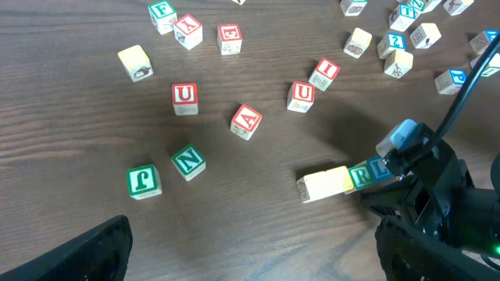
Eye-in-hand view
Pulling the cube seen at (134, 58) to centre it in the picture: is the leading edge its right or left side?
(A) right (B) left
(A) right
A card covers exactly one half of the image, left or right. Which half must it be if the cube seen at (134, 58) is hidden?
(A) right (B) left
(B) left
